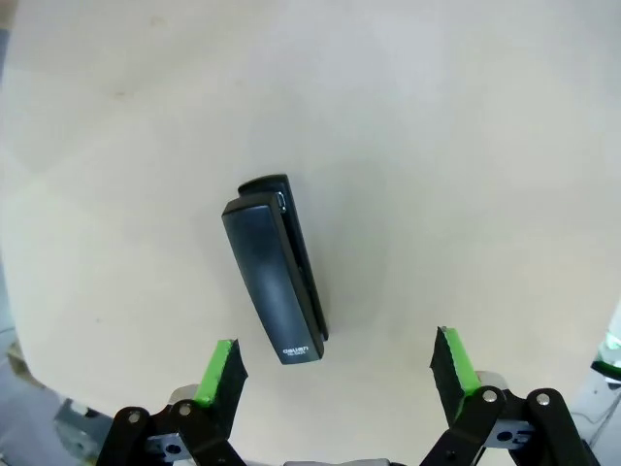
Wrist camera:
<question>In this picture, how far from the camera is the black stapler @ <274, 269>? Measure in centimetres. Round it. Don't use digits.</question>
<answer>Nineteen centimetres.</answer>
<question>Which lies at the greater depth: the spot at <27, 378> or the spot at <455, 159>?</question>
<answer>The spot at <27, 378>.</answer>
<question>How far into the scene is the spot at <69, 18>, counting from the camera? Measure in centimetres. Round it. Don't use digits.</question>
<answer>Twenty centimetres.</answer>
